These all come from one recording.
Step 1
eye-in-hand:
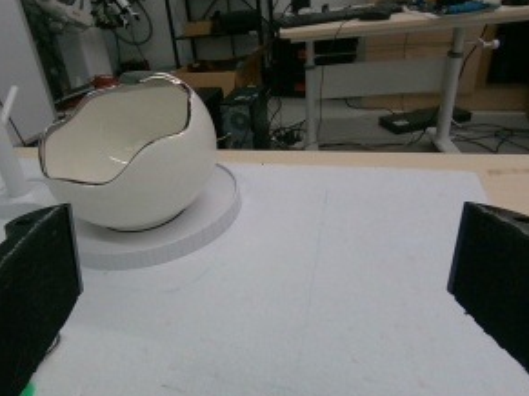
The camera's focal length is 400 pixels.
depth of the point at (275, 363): 0.21 m
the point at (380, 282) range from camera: 0.26 m
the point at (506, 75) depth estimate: 2.27 m
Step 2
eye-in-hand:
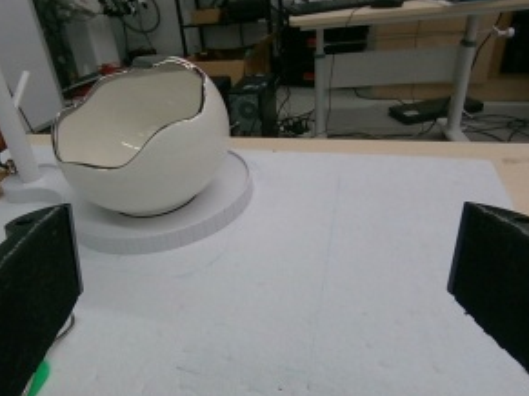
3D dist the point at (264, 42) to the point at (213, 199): 2.61 m
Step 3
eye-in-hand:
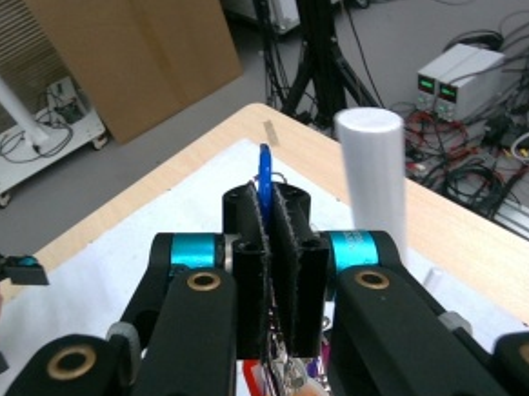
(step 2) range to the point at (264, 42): 2.71 m
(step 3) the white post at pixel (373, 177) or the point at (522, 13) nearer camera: the white post at pixel (373, 177)
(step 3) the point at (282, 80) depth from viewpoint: 1.21 m
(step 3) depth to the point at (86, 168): 1.79 m
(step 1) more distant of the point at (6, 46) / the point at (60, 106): the point at (60, 106)
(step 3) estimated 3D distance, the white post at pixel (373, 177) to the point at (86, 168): 1.87 m
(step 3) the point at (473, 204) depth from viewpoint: 1.17 m
